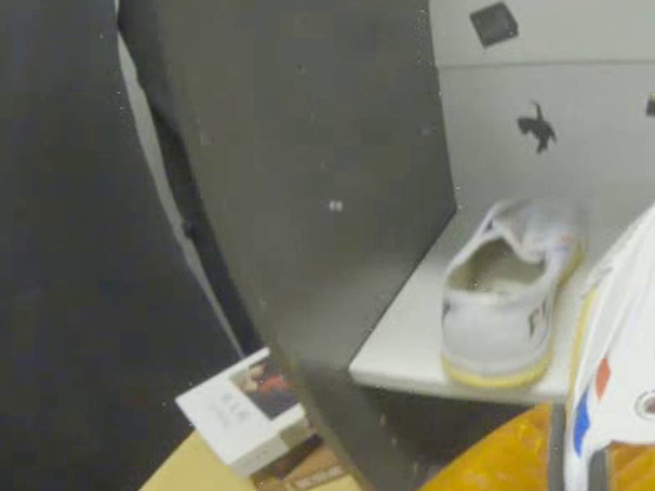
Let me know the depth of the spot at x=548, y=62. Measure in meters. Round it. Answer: 0.42 meters
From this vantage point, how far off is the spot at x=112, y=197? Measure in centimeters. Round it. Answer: 108 centimeters
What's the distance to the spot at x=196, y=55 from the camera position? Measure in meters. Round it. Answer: 0.24 meters
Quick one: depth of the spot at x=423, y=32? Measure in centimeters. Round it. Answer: 45 centimeters
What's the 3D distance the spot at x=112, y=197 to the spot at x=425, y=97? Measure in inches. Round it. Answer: 32 inches
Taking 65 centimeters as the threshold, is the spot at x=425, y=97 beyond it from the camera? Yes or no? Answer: No
